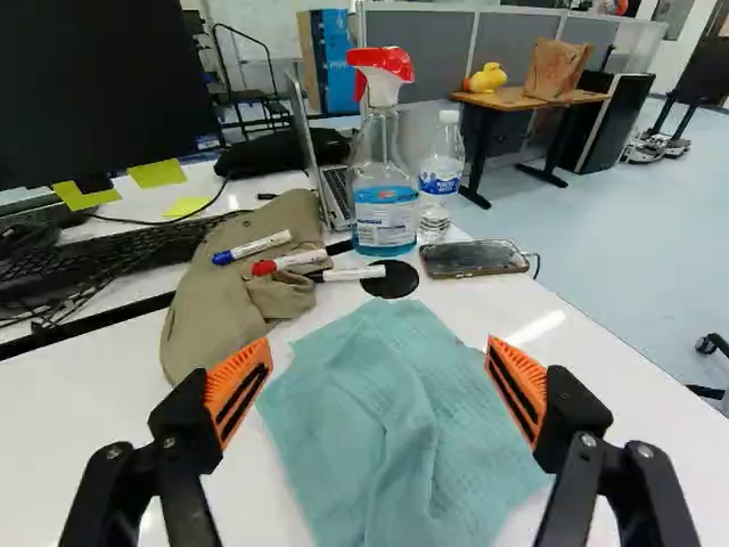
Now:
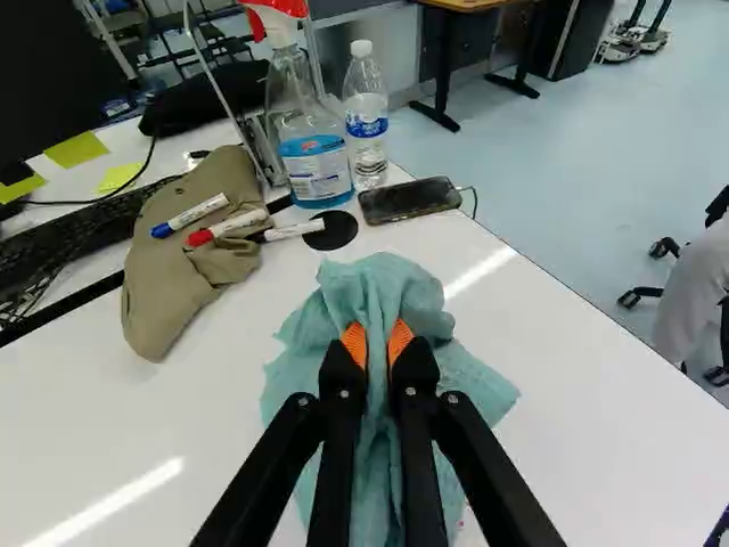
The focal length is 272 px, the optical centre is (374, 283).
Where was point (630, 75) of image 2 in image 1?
[656, 176]
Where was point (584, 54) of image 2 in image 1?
[610, 153]
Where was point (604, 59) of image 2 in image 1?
[629, 160]
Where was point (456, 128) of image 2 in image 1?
[487, 206]
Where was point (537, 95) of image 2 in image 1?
[565, 185]
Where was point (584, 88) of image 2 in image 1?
[612, 183]
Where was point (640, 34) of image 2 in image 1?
[663, 141]
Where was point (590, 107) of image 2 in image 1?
[619, 200]
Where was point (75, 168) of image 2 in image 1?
[150, 190]
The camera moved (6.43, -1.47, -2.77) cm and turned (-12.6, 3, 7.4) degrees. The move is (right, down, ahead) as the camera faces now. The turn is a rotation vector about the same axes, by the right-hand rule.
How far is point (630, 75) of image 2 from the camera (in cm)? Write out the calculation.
Match in image 1: (656, 176)
Lens distortion: too large to triangulate
Estimated depth ≈ 253.1 cm
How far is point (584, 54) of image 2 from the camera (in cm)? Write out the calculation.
Match in image 1: (610, 153)
Lens distortion: too large to triangulate
Estimated depth ≈ 247.2 cm
